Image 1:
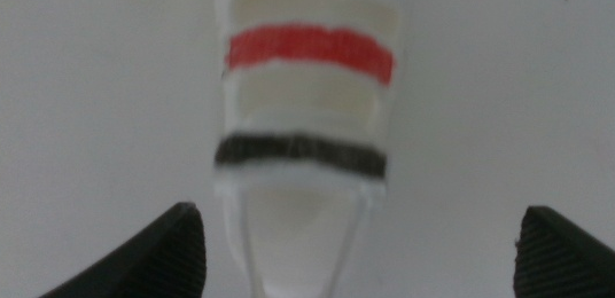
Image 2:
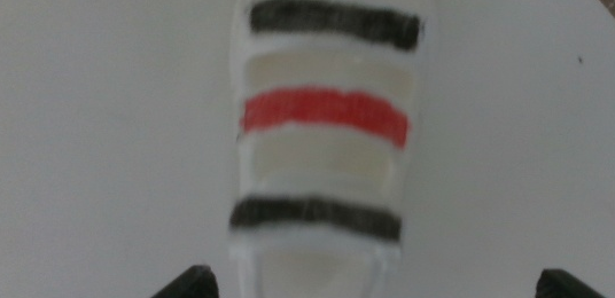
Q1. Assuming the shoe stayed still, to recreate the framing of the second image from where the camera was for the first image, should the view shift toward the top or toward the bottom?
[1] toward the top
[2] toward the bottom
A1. [1] toward the top

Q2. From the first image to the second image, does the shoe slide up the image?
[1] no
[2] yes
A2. [1] no

